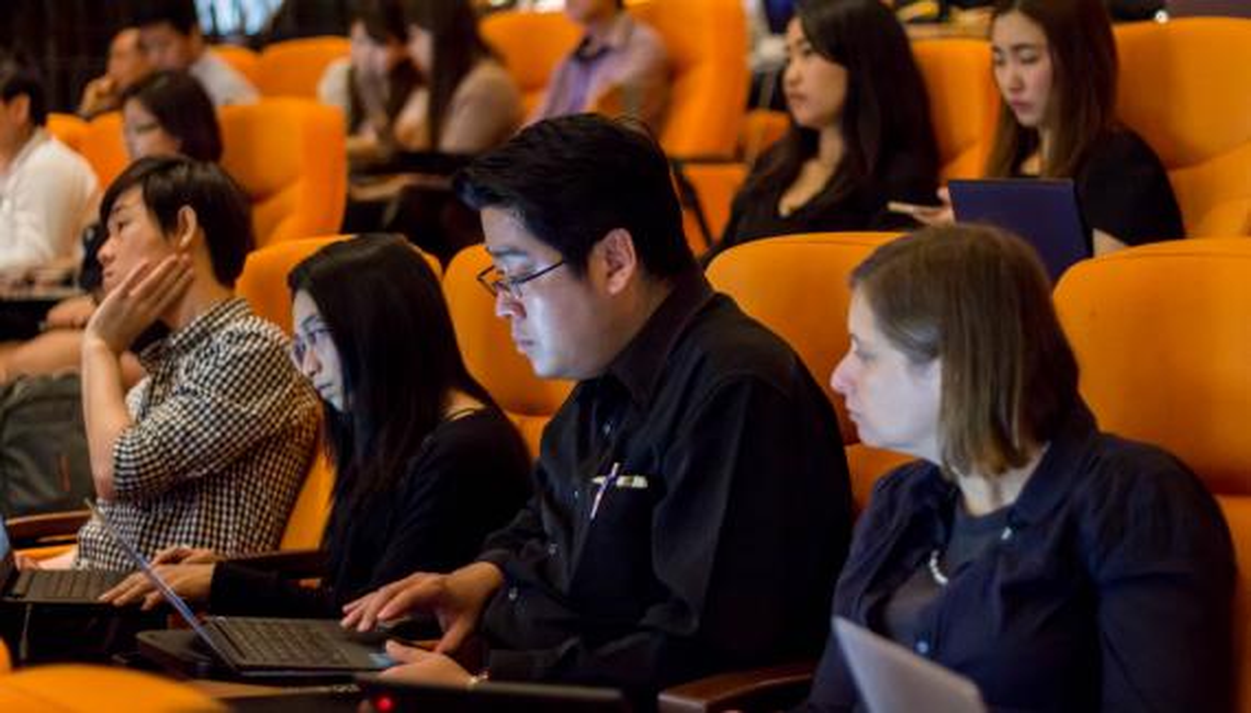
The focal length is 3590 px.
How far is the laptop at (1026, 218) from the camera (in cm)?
557.8
